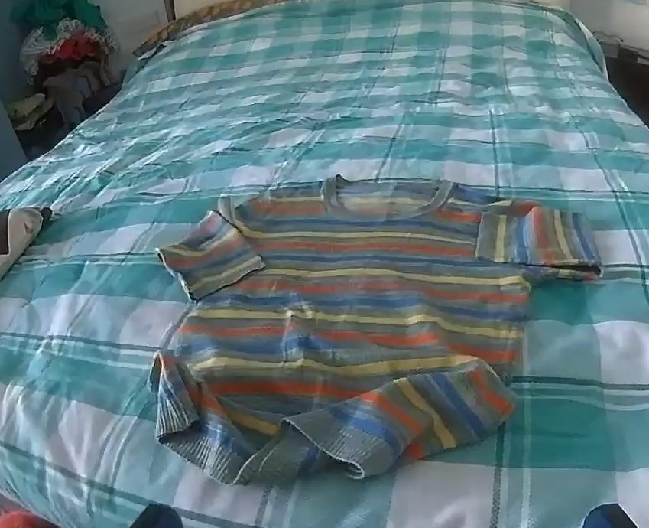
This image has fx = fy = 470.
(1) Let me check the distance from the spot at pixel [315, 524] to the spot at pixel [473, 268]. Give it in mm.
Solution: 323mm.
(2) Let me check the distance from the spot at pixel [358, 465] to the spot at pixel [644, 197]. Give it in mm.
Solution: 553mm.
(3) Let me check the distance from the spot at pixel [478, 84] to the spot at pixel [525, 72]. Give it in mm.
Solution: 183mm.
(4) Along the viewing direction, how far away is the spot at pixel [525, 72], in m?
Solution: 1.151m.
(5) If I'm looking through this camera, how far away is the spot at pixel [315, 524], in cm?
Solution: 30.5cm.
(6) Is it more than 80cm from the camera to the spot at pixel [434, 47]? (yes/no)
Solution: Yes.
